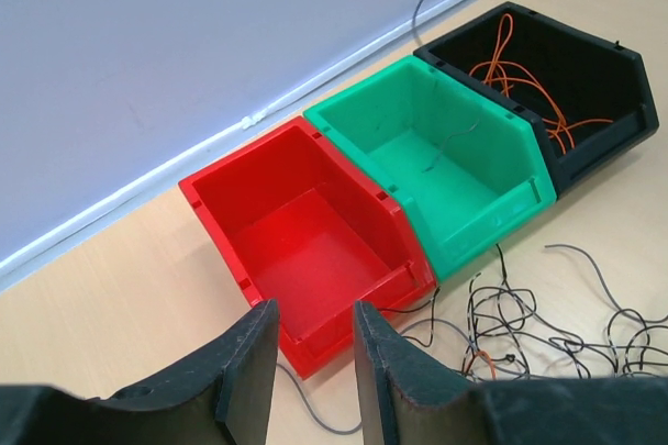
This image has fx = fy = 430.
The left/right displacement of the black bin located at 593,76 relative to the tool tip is 23 cm to the right.
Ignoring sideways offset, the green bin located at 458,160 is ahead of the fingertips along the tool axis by 24 cm.
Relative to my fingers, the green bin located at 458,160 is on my right.
